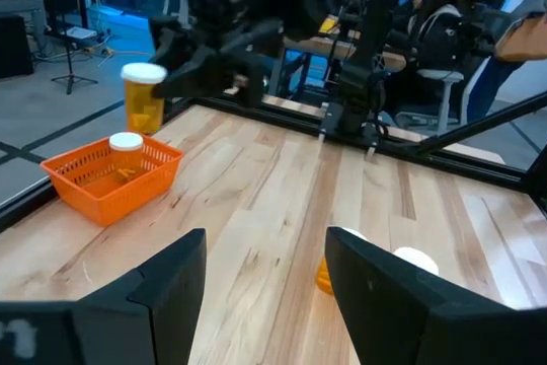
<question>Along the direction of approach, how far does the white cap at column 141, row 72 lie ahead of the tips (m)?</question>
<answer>Roughly 0.256 m.</answer>
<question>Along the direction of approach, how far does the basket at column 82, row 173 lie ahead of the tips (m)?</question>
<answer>Roughly 0.334 m.</answer>
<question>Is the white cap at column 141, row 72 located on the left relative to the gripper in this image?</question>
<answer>Yes.</answer>
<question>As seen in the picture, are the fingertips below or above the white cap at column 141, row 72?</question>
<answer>Below.</answer>
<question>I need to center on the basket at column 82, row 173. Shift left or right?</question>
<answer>Left.</answer>
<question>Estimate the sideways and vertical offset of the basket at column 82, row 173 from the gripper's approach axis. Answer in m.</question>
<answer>0.229 m left and 0.083 m down.</answer>
